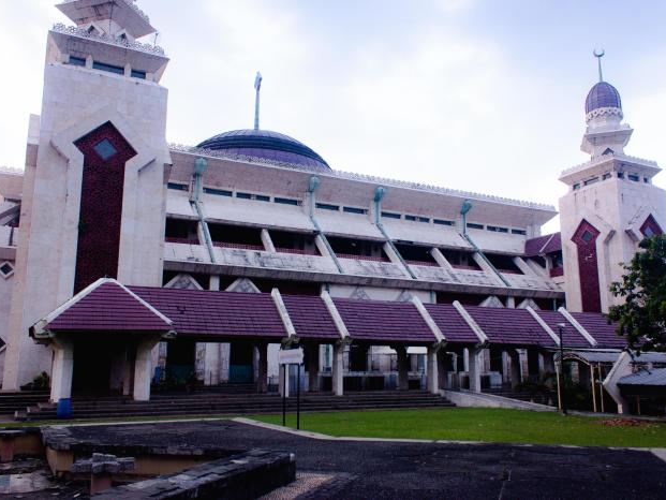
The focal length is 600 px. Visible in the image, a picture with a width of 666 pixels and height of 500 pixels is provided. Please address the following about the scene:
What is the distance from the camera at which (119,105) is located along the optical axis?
31.8 meters

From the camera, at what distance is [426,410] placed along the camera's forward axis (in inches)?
1008

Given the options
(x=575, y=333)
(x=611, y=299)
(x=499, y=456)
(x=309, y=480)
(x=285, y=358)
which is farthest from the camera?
(x=611, y=299)

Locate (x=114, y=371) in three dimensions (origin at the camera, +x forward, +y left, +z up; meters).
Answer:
(28.27, 10.23, -5.70)

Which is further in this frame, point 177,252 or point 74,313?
point 177,252

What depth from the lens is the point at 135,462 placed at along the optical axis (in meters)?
9.72

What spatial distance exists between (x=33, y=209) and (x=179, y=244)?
9.30 meters

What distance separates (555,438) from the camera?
50.7 feet

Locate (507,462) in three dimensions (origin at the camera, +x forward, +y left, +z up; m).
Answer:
(10.76, -3.16, -3.85)

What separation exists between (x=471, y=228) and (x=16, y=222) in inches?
1339

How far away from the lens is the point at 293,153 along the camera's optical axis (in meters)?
51.6

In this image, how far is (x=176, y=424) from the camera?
61.3 feet

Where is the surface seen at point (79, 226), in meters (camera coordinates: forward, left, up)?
(29.33, 12.26, 1.12)

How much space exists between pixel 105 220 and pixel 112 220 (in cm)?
30

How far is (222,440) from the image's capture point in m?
14.2

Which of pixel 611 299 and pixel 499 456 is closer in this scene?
pixel 499 456

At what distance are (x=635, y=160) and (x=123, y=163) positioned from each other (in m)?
37.5

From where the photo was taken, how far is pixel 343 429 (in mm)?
17106

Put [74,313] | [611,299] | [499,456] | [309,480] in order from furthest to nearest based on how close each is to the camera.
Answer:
1. [611,299]
2. [74,313]
3. [499,456]
4. [309,480]

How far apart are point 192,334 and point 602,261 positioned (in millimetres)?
32449

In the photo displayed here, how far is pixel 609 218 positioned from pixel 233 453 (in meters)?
42.4

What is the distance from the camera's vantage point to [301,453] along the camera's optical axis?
12095 mm

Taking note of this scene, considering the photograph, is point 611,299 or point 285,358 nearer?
point 285,358
